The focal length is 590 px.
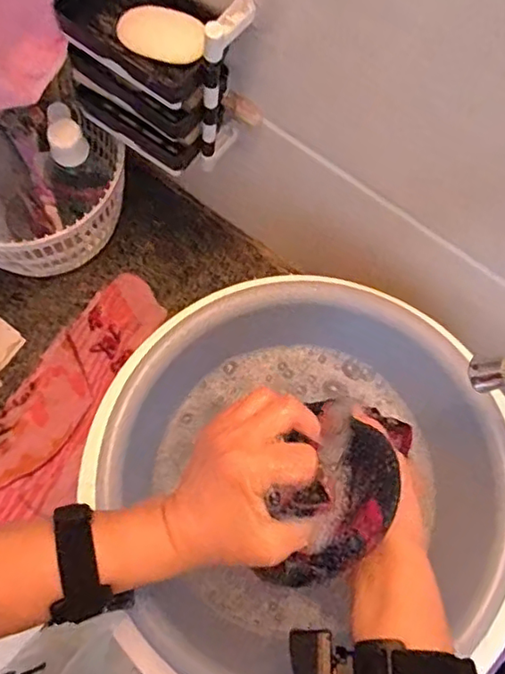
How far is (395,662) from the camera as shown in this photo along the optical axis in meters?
0.349

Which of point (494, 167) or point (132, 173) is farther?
point (132, 173)

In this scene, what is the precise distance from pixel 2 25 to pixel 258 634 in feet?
1.833

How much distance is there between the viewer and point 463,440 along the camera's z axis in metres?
0.559

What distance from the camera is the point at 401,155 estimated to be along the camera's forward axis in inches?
21.78

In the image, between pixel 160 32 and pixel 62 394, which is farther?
pixel 62 394

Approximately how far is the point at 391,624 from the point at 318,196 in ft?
1.655

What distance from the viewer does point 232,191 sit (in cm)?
74.6

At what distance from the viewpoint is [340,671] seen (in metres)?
0.375

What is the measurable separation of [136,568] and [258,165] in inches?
20.75

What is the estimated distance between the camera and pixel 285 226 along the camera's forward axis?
2.466ft

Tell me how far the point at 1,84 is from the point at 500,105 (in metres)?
0.417

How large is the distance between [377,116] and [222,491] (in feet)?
1.232

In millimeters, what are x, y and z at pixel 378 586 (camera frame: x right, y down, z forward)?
(83, 165, 388)

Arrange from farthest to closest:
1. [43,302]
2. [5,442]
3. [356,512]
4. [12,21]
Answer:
[43,302]
[5,442]
[12,21]
[356,512]

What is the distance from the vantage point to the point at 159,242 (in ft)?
2.430

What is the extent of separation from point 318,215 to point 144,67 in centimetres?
32.6

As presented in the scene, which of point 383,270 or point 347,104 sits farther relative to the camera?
point 383,270

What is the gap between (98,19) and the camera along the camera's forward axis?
485 millimetres

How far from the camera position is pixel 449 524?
557mm

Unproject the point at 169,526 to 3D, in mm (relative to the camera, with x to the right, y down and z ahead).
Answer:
(-50, 113, 346)

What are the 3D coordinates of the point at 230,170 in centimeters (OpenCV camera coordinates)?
(-2.8, -20.7, 73.5)

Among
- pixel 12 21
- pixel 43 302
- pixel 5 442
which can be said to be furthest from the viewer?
pixel 43 302
